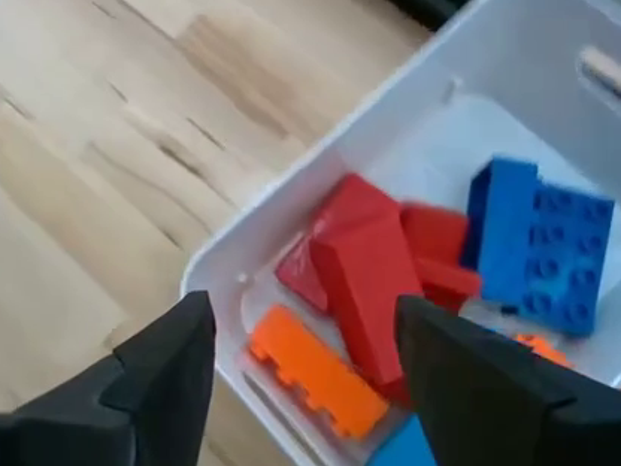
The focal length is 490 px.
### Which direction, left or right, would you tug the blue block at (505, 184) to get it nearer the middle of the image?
left

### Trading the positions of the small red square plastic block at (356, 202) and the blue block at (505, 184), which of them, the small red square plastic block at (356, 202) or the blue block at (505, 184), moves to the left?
the blue block

